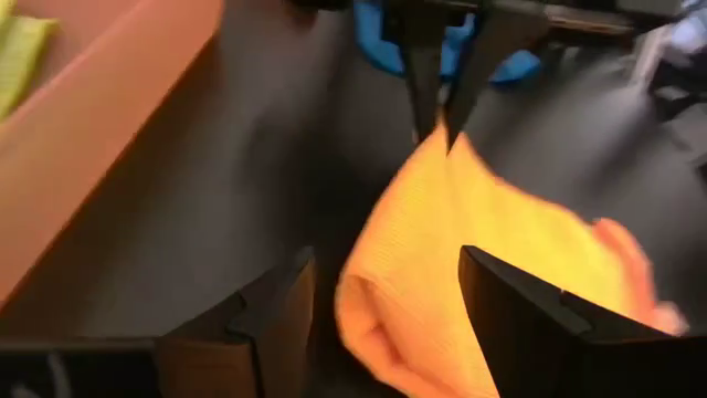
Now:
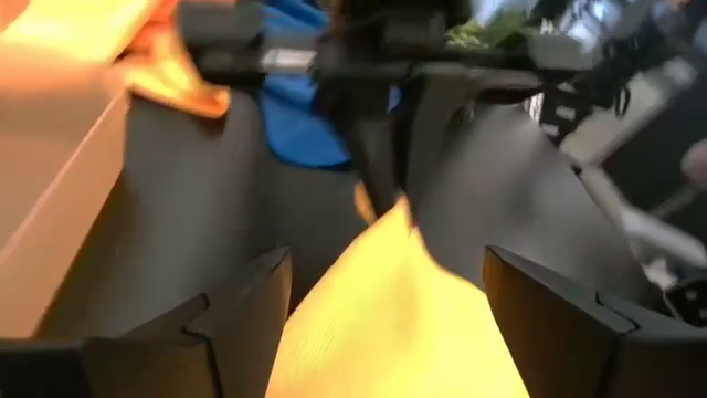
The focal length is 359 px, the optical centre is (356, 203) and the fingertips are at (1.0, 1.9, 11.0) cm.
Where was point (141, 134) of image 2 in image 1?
[237, 14]
